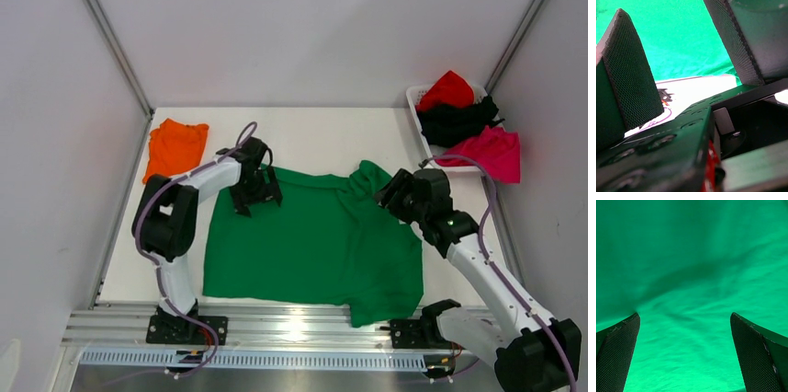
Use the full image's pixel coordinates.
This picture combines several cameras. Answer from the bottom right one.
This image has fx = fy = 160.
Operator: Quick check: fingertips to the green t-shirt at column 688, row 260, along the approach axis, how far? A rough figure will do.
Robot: About 3 cm along the axis.
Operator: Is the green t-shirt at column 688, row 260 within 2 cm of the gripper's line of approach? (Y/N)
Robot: N.
